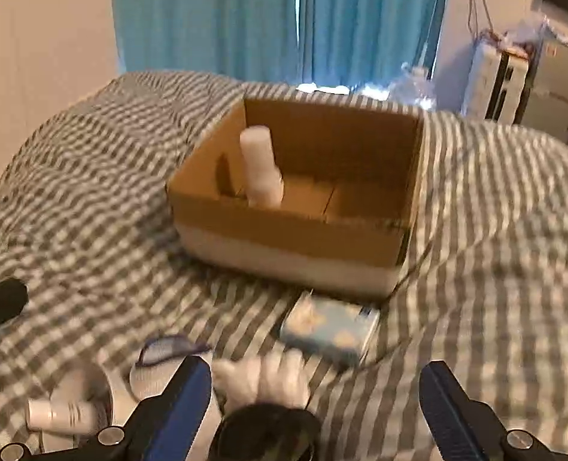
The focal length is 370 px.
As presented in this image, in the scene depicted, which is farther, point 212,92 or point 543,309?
point 212,92

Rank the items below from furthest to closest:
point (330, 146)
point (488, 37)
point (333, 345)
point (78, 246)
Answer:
point (488, 37) > point (330, 146) > point (78, 246) > point (333, 345)

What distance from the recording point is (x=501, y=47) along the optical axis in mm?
1522

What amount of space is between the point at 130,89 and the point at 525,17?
2182mm

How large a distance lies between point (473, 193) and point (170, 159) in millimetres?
411

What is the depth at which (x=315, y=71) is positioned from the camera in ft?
7.947

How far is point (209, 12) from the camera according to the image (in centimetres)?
137.1

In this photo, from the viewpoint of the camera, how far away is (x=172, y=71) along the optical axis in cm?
80.9

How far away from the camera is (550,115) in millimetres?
1561

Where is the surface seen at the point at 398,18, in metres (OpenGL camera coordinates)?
(0.692, 1.382, -2.008)

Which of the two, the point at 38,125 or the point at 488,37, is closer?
the point at 38,125

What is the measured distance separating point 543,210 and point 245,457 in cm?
40.2

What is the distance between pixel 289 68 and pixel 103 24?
5.408 ft

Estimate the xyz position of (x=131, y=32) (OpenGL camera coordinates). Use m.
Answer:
(-0.517, 0.667, -1.029)

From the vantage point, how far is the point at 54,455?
62 mm

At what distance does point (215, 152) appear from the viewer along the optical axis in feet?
1.330

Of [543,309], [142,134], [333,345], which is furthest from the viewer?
[142,134]

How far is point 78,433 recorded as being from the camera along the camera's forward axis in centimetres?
19.5

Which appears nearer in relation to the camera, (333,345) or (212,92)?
(333,345)

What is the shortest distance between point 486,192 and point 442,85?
207.0cm

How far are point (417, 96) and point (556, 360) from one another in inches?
66.34

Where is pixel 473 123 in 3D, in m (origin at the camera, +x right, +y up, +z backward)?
(0.326, 0.196, -0.570)

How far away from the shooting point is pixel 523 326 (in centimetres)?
21.4
